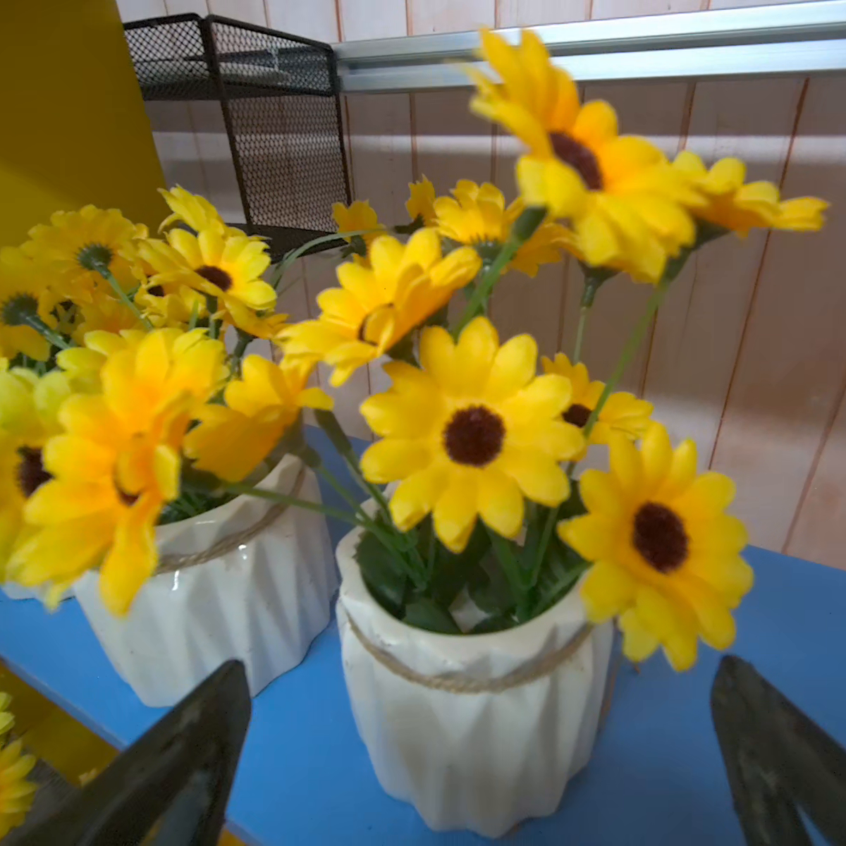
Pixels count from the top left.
Toward the white ribbed sunflower pot at [245, 606], the bloom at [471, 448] must move in the image in this vertical direction: down.
The depth of the white ribbed sunflower pot at [245, 606] relative to the bloom, from the camera's perspective: farther.
If the bloom were picked up and set down at the white ribbed sunflower pot at [245, 606], it would have traveled across the image to the left.
